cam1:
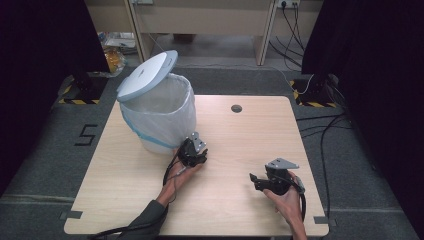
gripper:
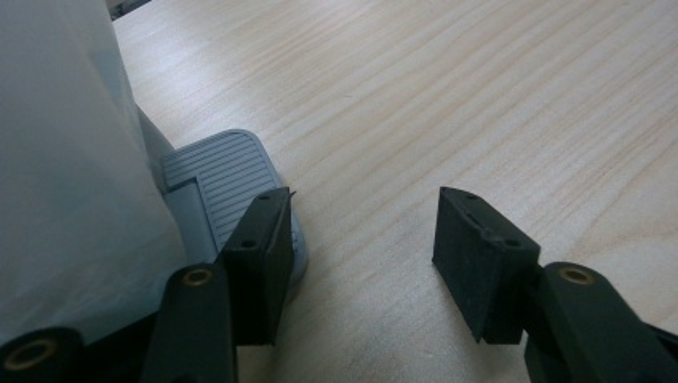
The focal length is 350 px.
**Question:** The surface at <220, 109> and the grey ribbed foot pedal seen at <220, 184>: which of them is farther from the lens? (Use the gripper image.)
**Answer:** the surface at <220, 109>

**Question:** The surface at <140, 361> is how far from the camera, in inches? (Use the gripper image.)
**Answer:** 2.4 inches

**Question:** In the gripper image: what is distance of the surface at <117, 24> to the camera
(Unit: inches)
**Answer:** 10.5 inches

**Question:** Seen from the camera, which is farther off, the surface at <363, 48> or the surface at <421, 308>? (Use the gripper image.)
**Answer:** the surface at <363, 48>

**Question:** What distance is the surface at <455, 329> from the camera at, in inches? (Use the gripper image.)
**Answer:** 4.0 inches

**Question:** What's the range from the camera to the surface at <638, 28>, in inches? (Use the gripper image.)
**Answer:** 6.0 inches

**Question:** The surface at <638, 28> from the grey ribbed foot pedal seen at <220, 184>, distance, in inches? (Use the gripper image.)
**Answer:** 7.6 inches

